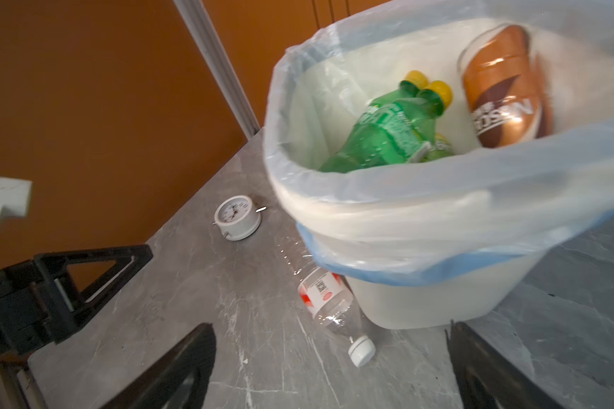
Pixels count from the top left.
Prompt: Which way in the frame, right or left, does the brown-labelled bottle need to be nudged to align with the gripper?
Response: Left.

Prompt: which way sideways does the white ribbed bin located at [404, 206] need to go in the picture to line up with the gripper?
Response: Left.

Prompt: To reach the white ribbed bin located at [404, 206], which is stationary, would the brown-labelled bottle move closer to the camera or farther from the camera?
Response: Closer.

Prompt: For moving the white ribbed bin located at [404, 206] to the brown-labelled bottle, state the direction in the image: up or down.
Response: Up.

